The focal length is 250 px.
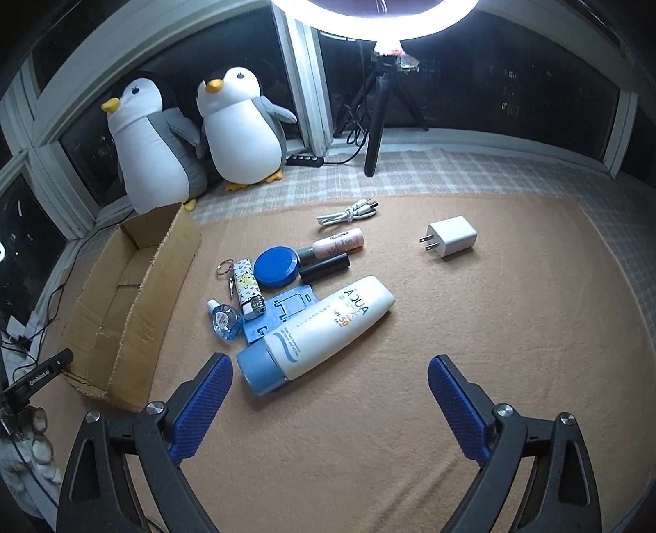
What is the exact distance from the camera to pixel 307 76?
299 mm

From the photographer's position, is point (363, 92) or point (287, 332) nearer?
point (287, 332)

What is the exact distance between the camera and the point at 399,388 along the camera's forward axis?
0.188m

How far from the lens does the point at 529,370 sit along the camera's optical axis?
0.557ft

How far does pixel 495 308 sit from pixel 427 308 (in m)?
0.073

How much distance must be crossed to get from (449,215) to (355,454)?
0.945 feet

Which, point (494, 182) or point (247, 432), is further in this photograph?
point (494, 182)

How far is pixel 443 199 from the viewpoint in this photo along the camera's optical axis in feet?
1.013

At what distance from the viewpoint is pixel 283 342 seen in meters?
0.194

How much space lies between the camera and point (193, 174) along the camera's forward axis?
1.198ft

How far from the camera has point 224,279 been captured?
28.1cm

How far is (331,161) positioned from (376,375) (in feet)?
1.177

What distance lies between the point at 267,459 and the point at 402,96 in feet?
1.832

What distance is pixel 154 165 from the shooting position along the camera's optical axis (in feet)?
1.021

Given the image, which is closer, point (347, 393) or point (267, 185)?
point (347, 393)

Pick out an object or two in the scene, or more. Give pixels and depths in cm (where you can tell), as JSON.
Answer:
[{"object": "black tube", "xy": [324, 267], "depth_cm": 25.4}, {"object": "ring light tripod", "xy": [381, 103]}, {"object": "pink tube", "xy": [338, 246], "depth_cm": 26.4}, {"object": "lighter", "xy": [248, 293], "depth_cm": 24.2}, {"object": "blue round tin", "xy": [276, 265], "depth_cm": 26.3}, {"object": "white charger", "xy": [451, 237], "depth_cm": 23.9}]

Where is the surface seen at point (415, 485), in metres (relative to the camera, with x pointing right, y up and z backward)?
(0.065, -0.152, -0.139)

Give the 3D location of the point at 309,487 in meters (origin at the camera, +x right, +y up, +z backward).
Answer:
(-0.016, -0.157, -0.149)
